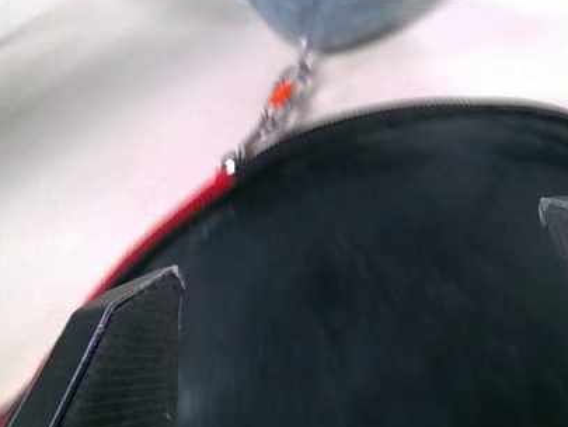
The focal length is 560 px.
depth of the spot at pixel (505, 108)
13.3 cm
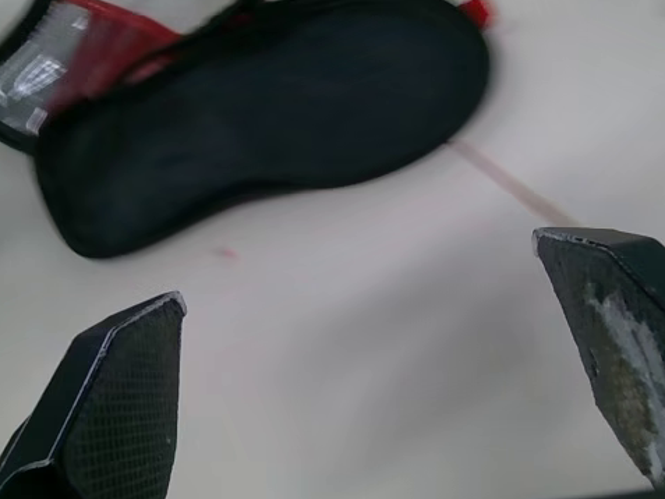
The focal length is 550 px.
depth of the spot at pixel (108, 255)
24.9 cm
